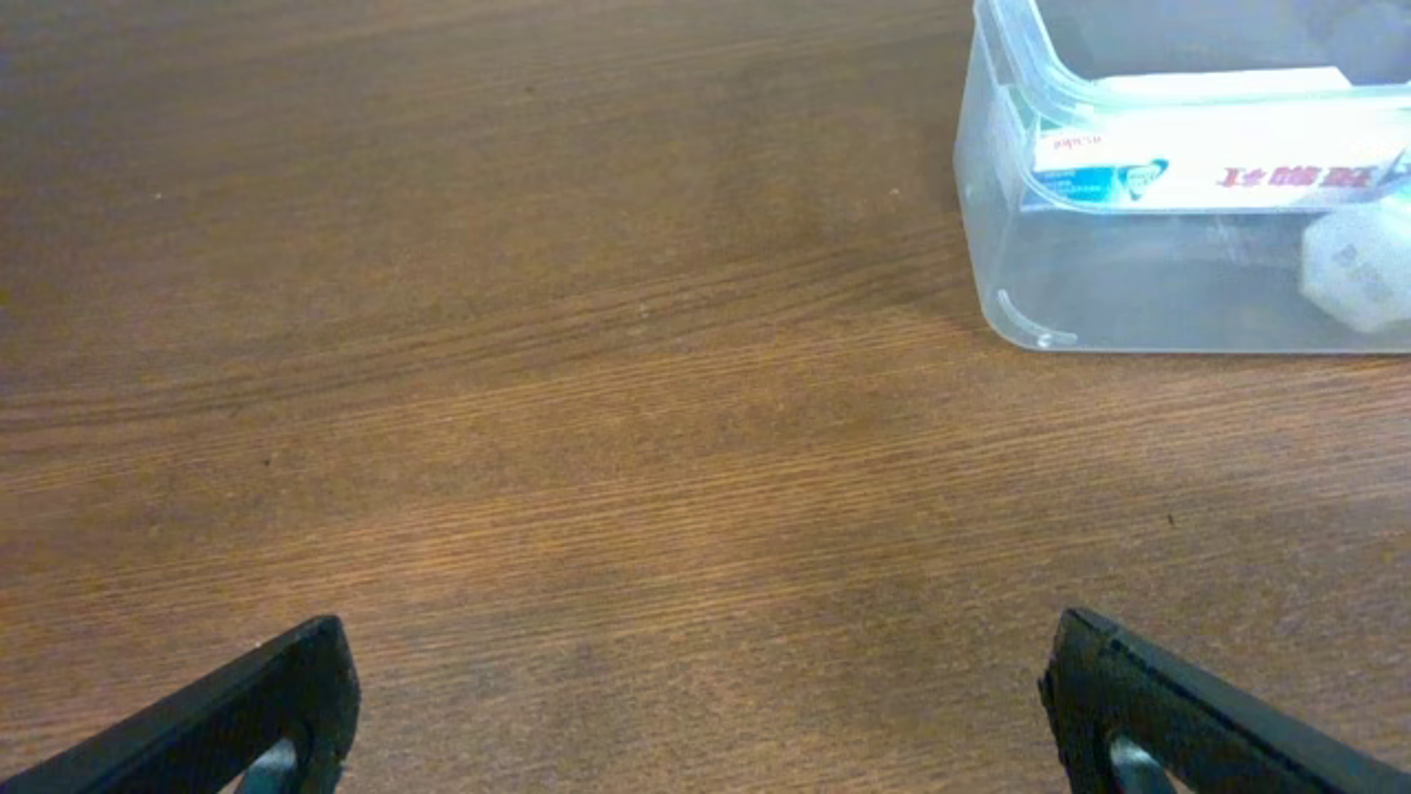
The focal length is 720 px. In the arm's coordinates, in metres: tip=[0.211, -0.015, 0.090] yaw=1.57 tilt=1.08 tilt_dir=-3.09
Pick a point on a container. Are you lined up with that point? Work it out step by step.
Container: pixel (1182, 142)
Going straight down, the gripper lands at: (742, 772)
Error right in the picture ≈ 0.158 m
Error up in the picture ≈ 0.187 m
Picture right, in the arm's axes = (cos(yaw), sin(yaw)) = (cos(1.57), sin(1.57)) = (0.001, 1.000)
Picture up, in the arm's axes = (-sin(yaw), cos(yaw)) = (-1.000, 0.001)
Move = error right * picture right + error up * picture up = 0.158 * (0.001, 1.000) + 0.187 * (-1.000, 0.001) = (-0.187, 0.158) m
Goal = tip + move = (0.211, -0.015) + (-0.187, 0.158) = (0.024, 0.143) m
Length of the move = sqrt((-0.187)^2 + 0.158^2) = 0.245 m
Lined up (within 0.02 m)? 0.245 >= 0.02, so no
